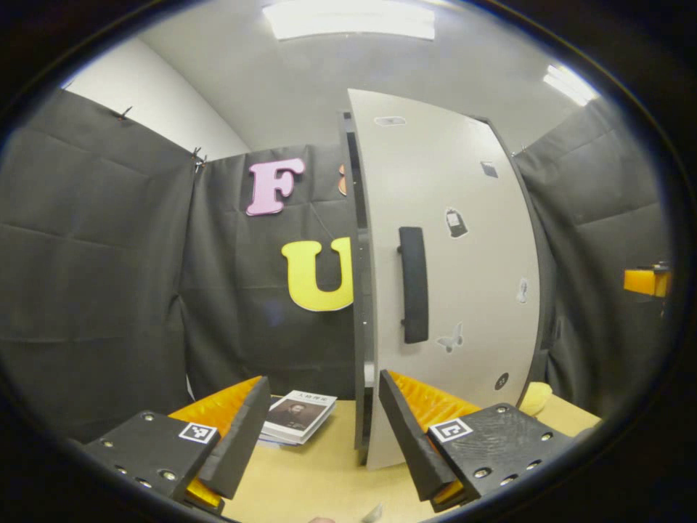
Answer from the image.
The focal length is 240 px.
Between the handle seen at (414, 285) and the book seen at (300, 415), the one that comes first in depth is the handle.
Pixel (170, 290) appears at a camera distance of 82.9 centimeters.
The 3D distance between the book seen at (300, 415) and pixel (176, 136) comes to 209.4 centimeters.
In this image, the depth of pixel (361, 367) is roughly 38.2 centimeters.
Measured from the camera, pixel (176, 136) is 115.8 centimeters away.
